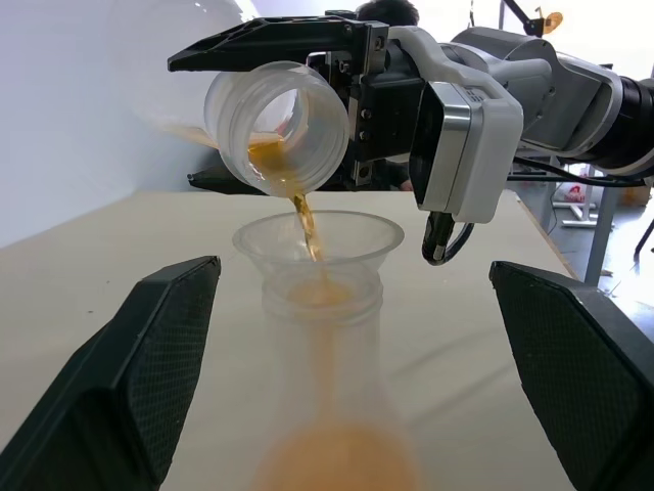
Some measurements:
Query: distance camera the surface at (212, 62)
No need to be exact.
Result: Looks like 14 cm.
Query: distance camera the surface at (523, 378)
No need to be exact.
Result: Looks like 9 cm.
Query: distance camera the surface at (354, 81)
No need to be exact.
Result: Looks like 16 cm.
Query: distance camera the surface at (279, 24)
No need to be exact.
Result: Looks like 15 cm.
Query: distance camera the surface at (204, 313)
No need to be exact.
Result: Looks like 9 cm.
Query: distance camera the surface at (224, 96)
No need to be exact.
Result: Looks like 15 cm.
